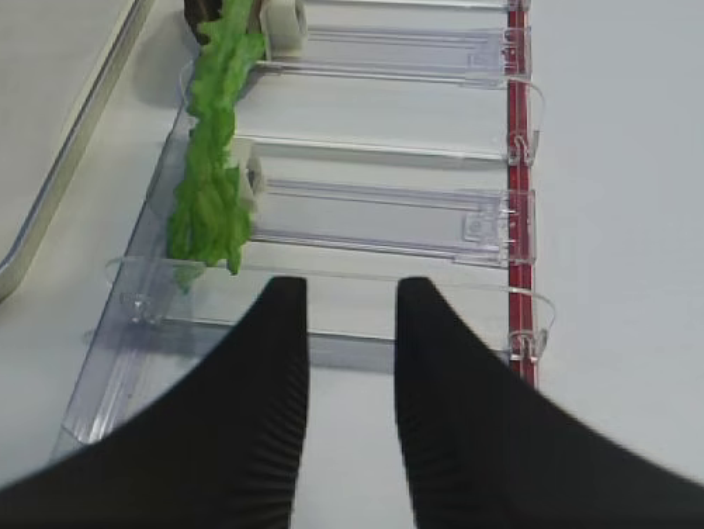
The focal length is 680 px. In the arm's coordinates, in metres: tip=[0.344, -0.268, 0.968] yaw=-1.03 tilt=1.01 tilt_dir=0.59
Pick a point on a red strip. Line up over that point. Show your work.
Red strip: at (519, 173)
Where the gripper would land: (388, 501)
Gap right in the picture: about 0.070 m
Gap up in the picture: about 0.149 m
Picture right, in the arm's axes = (cos(yaw), sin(yaw)) = (cos(-1.03), sin(-1.03)) = (0.515, -0.857)
Picture up, in the arm's axes = (-sin(yaw), cos(yaw)) = (0.857, 0.515)
Move = gap right * picture right + gap up * picture up = 0.070 * (0.515, -0.857) + 0.149 * (0.857, 0.515) = (0.164, 0.017) m
New position = tip + move = (0.344, -0.268) + (0.164, 0.017) = (0.508, -0.251) m
Length of the move = sqrt(0.164^2 + 0.017^2) = 0.165 m
Lined up before moving (within 0.02 m)? 0.165 >= 0.02, so no
